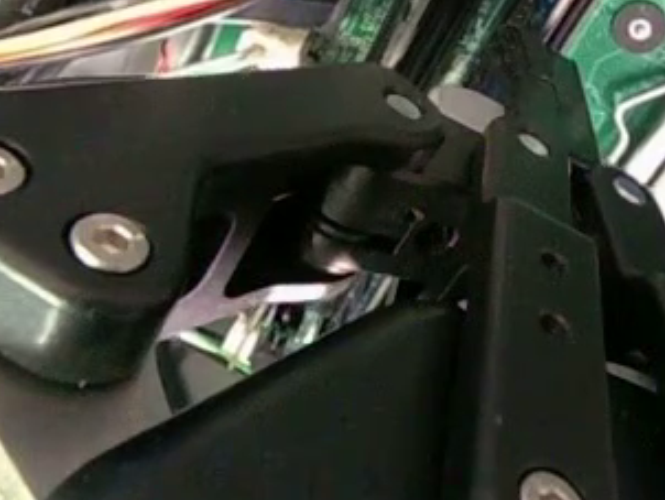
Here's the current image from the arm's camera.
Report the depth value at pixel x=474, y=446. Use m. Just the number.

0.070

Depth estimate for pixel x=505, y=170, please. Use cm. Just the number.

11.4

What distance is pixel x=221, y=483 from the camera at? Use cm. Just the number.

6.7

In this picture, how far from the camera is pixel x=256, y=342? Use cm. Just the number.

23.2

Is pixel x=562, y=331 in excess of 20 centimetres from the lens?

No

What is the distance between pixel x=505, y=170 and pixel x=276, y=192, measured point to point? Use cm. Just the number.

3.1

